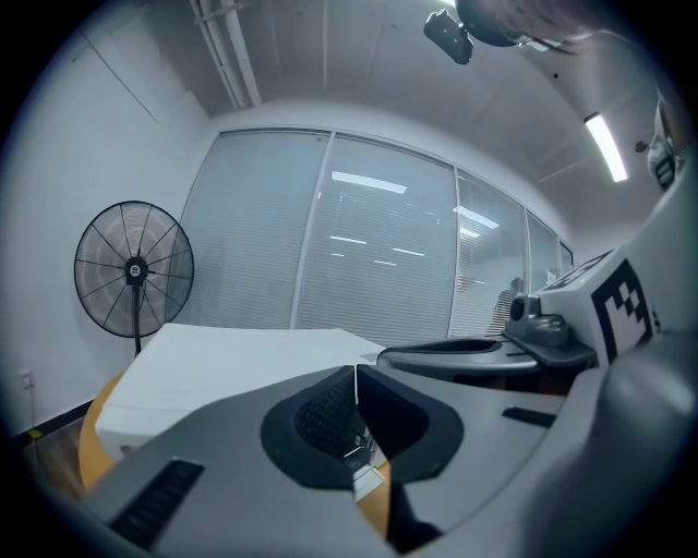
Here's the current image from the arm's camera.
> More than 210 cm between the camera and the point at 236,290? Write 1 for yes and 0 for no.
0
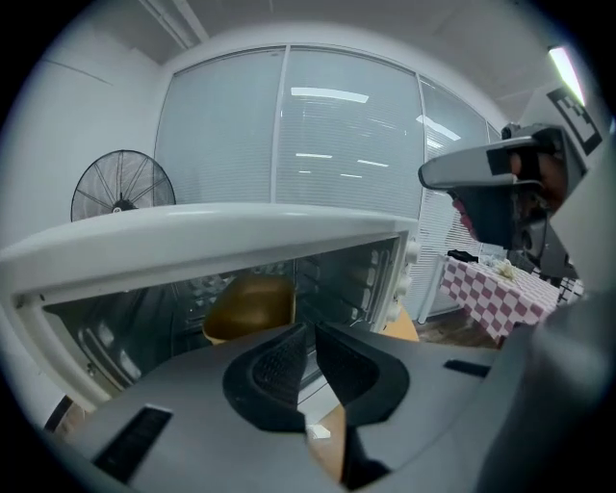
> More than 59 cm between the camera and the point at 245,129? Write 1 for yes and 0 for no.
1
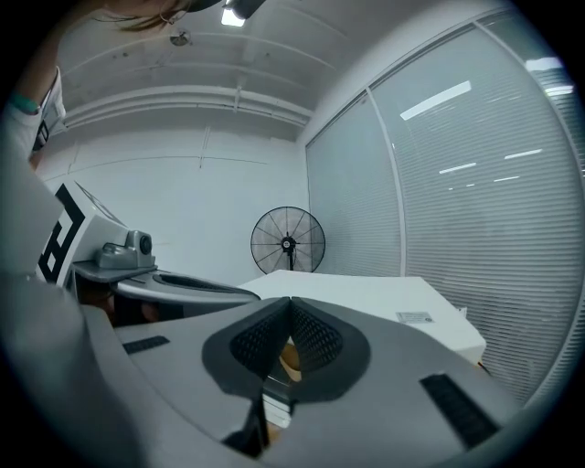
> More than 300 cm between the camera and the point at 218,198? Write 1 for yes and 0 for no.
0
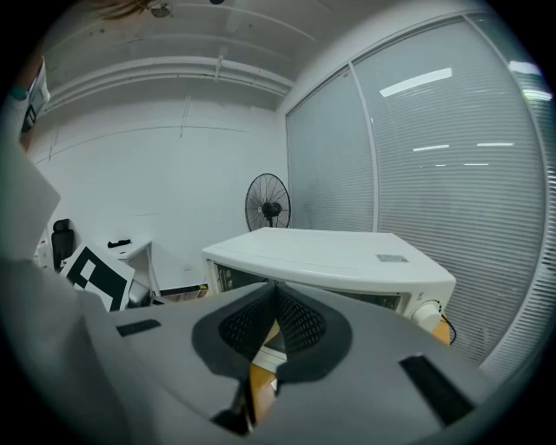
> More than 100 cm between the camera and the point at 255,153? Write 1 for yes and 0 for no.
1
